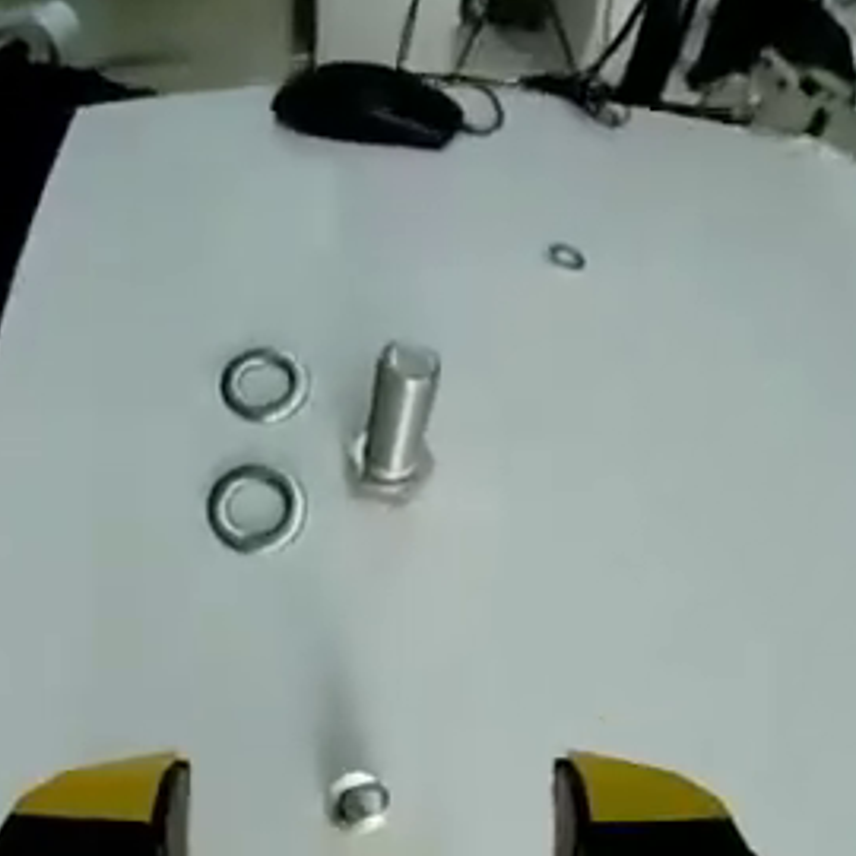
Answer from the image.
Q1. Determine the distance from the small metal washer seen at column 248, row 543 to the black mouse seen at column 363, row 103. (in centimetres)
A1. 26.1 centimetres

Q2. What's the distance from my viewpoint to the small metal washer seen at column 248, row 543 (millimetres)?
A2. 241 millimetres

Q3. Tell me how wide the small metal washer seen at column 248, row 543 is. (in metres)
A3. 0.035 metres

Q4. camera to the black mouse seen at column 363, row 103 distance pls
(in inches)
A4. 13.5 inches

